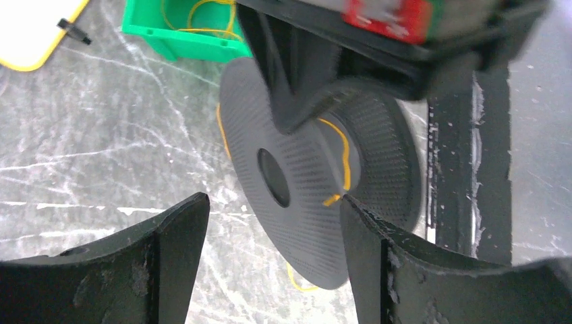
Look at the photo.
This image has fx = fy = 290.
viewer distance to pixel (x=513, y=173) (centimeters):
41
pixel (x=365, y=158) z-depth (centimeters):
23
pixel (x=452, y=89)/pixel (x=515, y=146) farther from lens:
pixel (x=515, y=146)
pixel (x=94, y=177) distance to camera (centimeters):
41
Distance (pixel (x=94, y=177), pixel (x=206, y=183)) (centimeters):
16
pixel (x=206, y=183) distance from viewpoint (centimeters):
41
